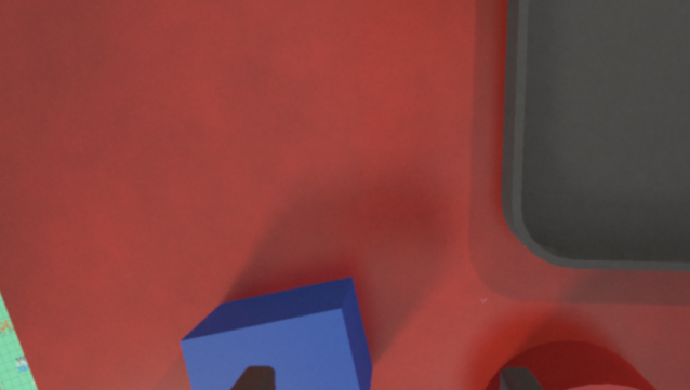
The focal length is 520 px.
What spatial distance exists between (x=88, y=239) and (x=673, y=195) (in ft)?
0.986

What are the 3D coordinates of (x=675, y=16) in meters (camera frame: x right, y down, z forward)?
(0.160, -0.086, 0.238)

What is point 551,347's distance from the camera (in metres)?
0.260

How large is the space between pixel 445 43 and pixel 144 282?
19.9 cm

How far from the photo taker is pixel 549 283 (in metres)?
0.262

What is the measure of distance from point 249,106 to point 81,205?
0.103 meters

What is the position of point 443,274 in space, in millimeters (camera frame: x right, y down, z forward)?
(52, 41, 268)

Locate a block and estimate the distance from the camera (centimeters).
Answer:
(299,351), 22.7 centimeters

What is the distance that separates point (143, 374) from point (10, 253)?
9.5cm

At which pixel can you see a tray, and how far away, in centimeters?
(677, 94), 24.2 centimeters

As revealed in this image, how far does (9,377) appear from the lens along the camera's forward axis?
101.4 cm

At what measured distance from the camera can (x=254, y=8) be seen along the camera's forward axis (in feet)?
0.862

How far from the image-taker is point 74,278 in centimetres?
28.9

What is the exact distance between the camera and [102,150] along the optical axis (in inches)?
11.01

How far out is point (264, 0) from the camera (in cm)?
26.2

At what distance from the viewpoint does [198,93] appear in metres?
0.271
